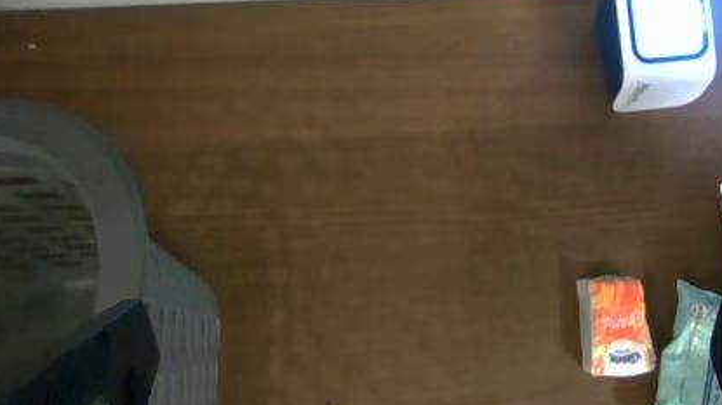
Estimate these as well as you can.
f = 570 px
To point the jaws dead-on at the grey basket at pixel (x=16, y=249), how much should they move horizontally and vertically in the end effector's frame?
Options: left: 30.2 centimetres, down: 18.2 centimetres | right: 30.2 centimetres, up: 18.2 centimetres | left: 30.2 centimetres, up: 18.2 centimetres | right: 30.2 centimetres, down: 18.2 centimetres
left: 30.2 centimetres, down: 18.2 centimetres
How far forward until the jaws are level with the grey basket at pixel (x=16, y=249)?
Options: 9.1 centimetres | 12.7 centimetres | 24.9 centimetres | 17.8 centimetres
24.9 centimetres
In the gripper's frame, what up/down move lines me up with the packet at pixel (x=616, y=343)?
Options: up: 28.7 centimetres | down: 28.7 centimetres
down: 28.7 centimetres
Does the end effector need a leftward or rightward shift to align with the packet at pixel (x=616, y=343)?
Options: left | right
right
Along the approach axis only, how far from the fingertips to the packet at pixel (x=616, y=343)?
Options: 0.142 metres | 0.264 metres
0.264 metres
